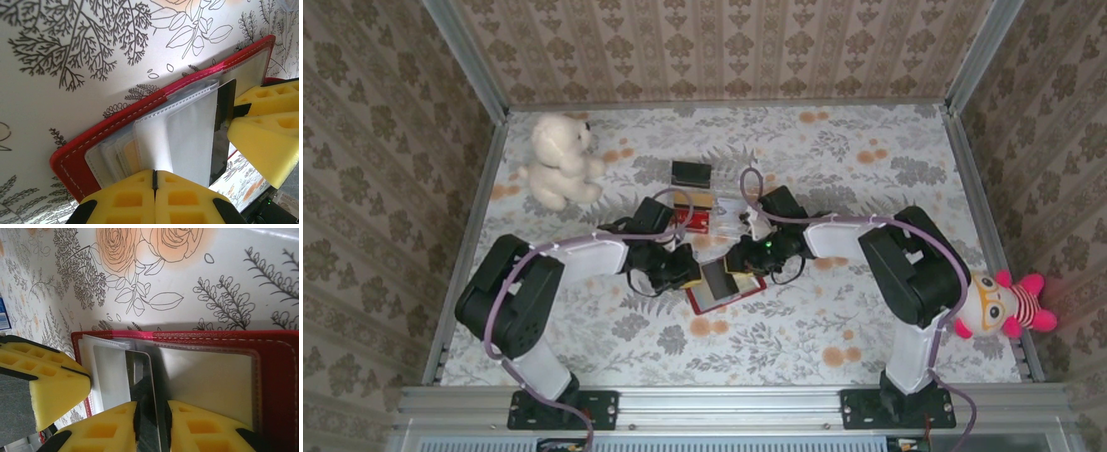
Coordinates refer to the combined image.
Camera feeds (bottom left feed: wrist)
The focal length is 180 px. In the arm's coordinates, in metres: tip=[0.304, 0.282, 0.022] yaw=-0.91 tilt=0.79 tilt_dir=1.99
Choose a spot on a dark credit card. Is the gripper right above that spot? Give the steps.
Dark credit card: pixel (142, 377)
Spot straight below the gripper: (156, 407)
Gap right in the image ~ -0.009 m
Gap up in the image ~ 0.015 m
Image right, in the arm's axes = (cos(yaw), sin(yaw)) = (cos(-0.91), sin(-0.91)) = (0.614, -0.790)
Image up, in the arm's axes = (-sin(yaw), cos(yaw)) = (0.790, 0.614)
Move = gap right * image right + gap up * image up = -0.009 * (0.614, -0.790) + 0.015 * (0.790, 0.614) = (0.006, 0.016) m
Goal = tip + move = (0.304, 0.282) + (0.006, 0.016) = (0.310, 0.298) m
Length of the move = sqrt(0.006**2 + 0.016**2) = 0.017 m
Lined up (within 0.02 m)? 0.017 < 0.02, so yes
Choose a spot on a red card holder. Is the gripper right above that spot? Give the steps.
Red card holder: pixel (275, 368)
Spot straight below the gripper: (156, 407)
Gap right in the image ~ 0.048 m
Gap up in the image ~ 0.035 m
Image right, in the arm's axes = (cos(yaw), sin(yaw)) = (cos(-0.91), sin(-0.91)) = (0.614, -0.790)
Image up, in the arm's axes = (-sin(yaw), cos(yaw)) = (0.790, 0.614)
Move = gap right * image right + gap up * image up = 0.048 * (0.614, -0.790) + 0.035 * (0.790, 0.614) = (0.057, -0.016) m
Goal = tip + move = (0.304, 0.282) + (0.057, -0.016) = (0.361, 0.266) m
Length of the move = sqrt(0.057**2 + (-0.016)**2) = 0.059 m
Lined up (within 0.02 m)? 0.059 >= 0.02, so no
